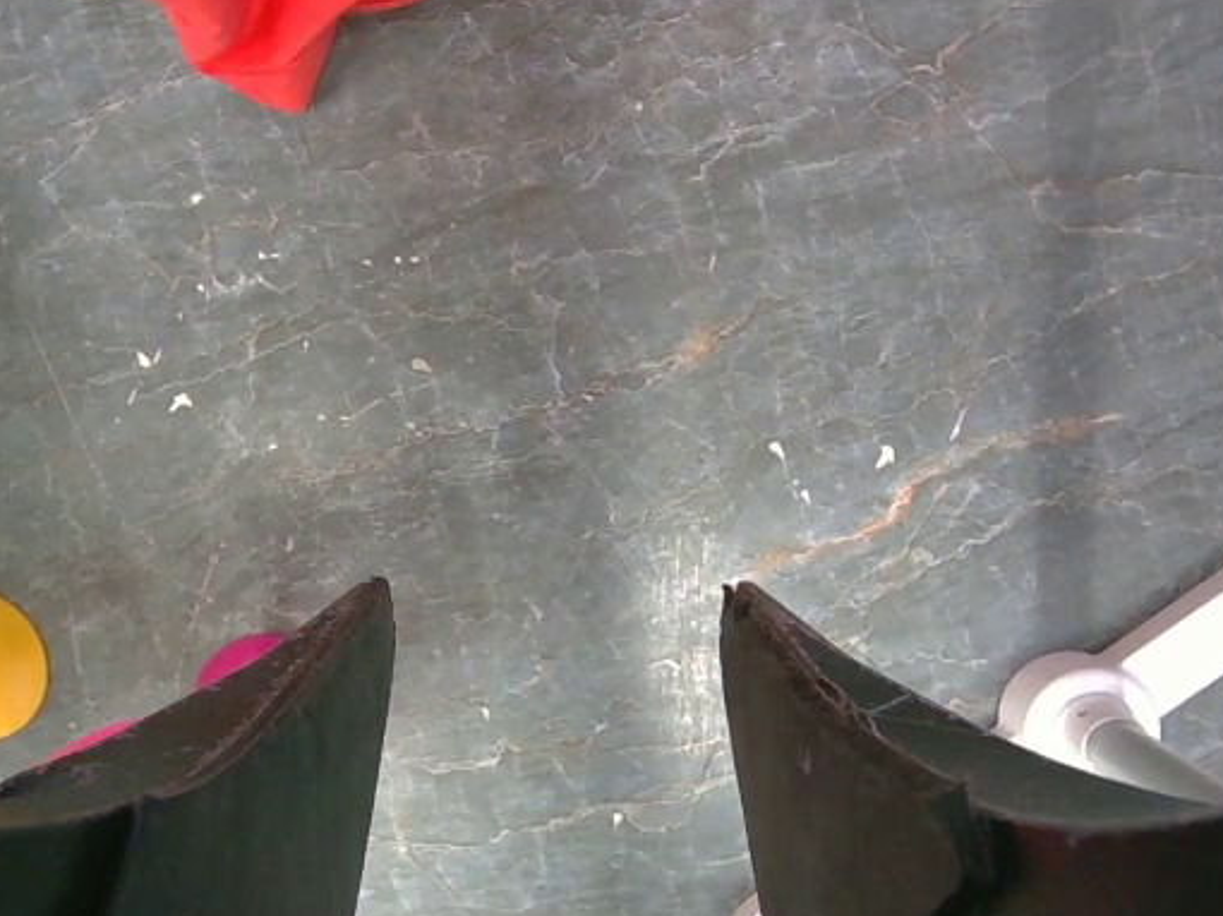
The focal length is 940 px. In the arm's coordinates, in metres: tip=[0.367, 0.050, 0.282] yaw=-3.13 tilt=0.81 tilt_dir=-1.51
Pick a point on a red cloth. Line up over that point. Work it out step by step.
Red cloth: at (255, 1)
Spot straight below the gripper: (592, 496)
Error right in the image: about -0.120 m
Error up in the image: about 0.184 m
Image right, in the arm's axes = (cos(yaw), sin(yaw)) = (cos(-3.13), sin(-3.13)) = (-1.000, -0.012)
Image up, in the arm's axes = (-sin(yaw), cos(yaw)) = (0.012, -1.000)
Move = error right * image right + error up * image up = -0.120 * (-1.000, -0.012) + 0.184 * (0.012, -1.000) = (0.122, -0.183) m
Target = tip + move = (0.367, 0.050) + (0.122, -0.183) = (0.489, -0.133) m
Length of the move = sqrt(0.122^2 + (-0.183)^2) = 0.220 m
Already lined up (within 0.02 m)? 0.220 >= 0.02, so no
